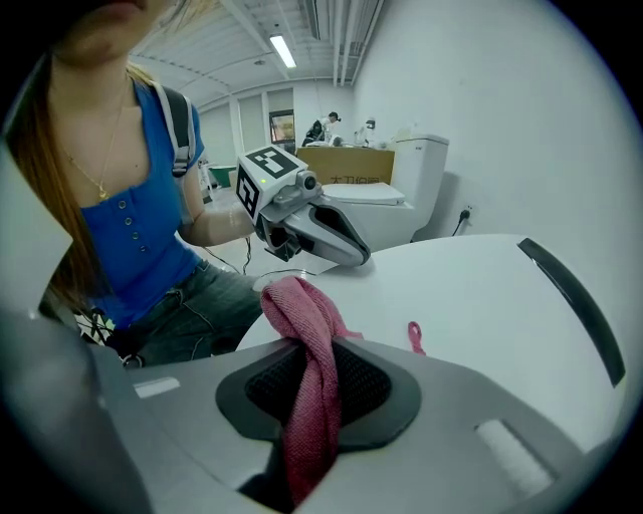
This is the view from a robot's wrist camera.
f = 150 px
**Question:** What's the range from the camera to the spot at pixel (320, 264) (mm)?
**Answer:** Depth: 942 millimetres.

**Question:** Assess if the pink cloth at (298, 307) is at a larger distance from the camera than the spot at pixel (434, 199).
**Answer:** no

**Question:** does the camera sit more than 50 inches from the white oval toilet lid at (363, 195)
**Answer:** no

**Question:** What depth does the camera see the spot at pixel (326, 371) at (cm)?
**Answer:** Maybe 8.4 centimetres.

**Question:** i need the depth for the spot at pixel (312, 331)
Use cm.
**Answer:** Approximately 9.4 centimetres.

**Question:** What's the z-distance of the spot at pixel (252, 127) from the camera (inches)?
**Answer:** 139.1 inches.

